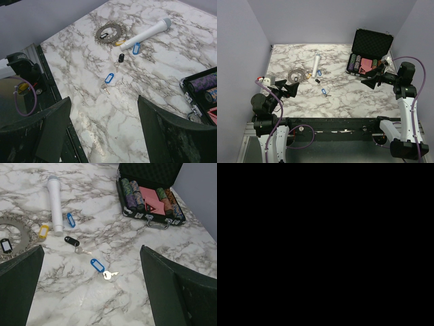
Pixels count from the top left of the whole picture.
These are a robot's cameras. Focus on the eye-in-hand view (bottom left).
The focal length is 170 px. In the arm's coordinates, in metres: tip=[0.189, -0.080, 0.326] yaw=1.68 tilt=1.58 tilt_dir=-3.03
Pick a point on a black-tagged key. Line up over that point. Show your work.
Black-tagged key: pixel (5, 245)
Spot straight below the gripper: (49, 324)
Error right in the image ≈ -0.141 m
Error up in the image ≈ 0.168 m
Image right, in the arm's axes = (cos(yaw), sin(yaw)) = (cos(1.68), sin(1.68)) = (-0.109, 0.994)
Image up, in the arm's axes = (-sin(yaw), cos(yaw)) = (-0.994, -0.109)
Move = error right × image right + error up × image up = -0.141 × (-0.109, 0.994) + 0.168 × (-0.994, -0.109) = (-0.152, -0.158) m
Target = tip + move = (0.189, -0.080) + (-0.152, -0.158) = (0.037, -0.238) m
Length of the move = √((-0.152)² + (-0.158)²) = 0.219 m
Already lined up (within 0.02 m)? 0.219 ≥ 0.02, so no
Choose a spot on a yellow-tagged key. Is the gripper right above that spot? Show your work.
Yellow-tagged key: pixel (44, 231)
Spot straight below the gripper: (49, 324)
Error right in the image ≈ -0.059 m
Error up in the image ≈ 0.238 m
Image right, in the arm's axes = (cos(yaw), sin(yaw)) = (cos(1.68), sin(1.68)) = (-0.109, 0.994)
Image up, in the arm's axes = (-sin(yaw), cos(yaw)) = (-0.994, -0.109)
Move = error right × image right + error up × image up = -0.059 × (-0.109, 0.994) + 0.238 × (-0.994, -0.109) = (-0.230, -0.085) m
Target = tip + move = (0.189, -0.080) + (-0.230, -0.085) = (-0.041, -0.165) m
Length of the move = √((-0.230)² + (-0.085)²) = 0.245 m
Lined up (within 0.02 m)? 0.245 ≥ 0.02, so no
